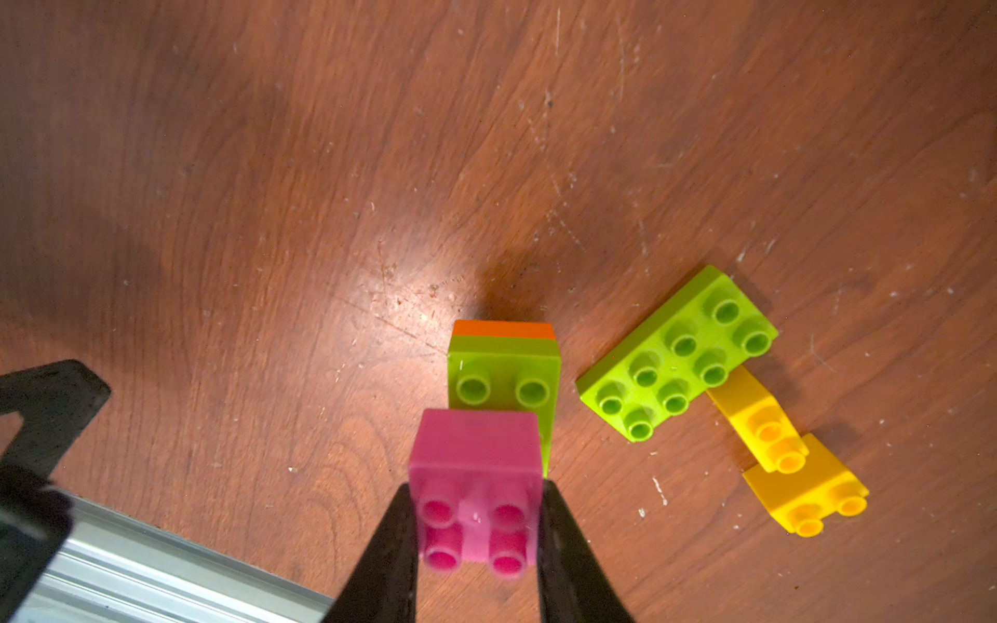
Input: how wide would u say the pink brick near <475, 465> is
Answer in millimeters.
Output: 30 mm.
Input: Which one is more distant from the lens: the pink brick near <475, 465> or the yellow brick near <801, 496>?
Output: The yellow brick.
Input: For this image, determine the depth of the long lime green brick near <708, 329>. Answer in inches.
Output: 4.7 in.
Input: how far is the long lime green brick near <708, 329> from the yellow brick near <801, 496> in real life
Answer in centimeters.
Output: 7.9 cm.
